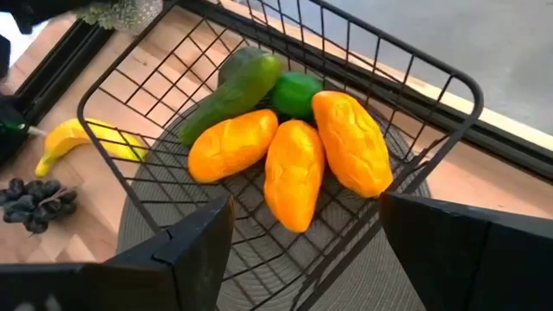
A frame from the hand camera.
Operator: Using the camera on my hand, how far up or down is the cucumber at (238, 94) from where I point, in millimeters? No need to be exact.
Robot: 11 mm up.
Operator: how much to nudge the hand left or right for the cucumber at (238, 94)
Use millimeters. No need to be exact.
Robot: 61 mm left.
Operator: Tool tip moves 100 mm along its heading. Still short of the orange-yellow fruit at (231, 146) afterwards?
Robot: Yes.
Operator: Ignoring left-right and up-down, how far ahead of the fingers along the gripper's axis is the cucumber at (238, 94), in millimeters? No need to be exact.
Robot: 224 mm.
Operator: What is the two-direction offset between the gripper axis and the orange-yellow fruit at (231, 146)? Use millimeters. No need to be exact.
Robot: 66 mm left, then 39 mm down.
